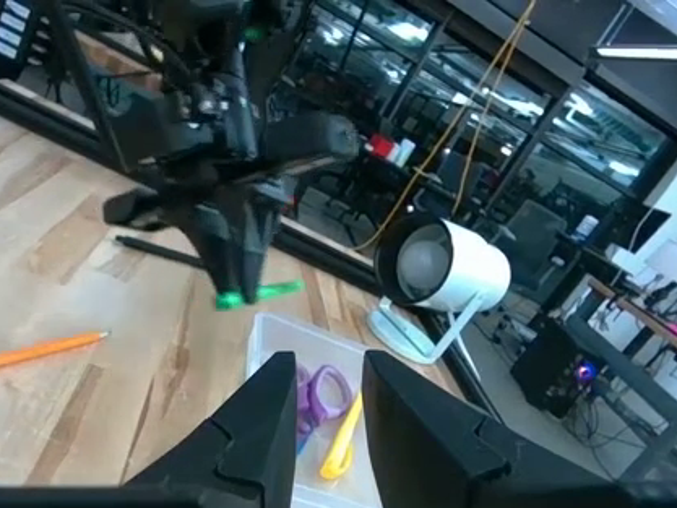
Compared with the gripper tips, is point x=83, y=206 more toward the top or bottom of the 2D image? top
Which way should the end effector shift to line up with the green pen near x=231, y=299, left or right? left
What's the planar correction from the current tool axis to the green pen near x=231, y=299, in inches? left: 2.0 in, down: 2.8 in
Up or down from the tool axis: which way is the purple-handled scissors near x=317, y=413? down
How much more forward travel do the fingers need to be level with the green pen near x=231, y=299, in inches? about 9.0 in
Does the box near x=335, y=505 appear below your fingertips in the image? yes
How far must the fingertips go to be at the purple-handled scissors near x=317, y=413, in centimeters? about 32.1 cm
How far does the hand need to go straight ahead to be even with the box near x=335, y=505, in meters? about 0.145 m
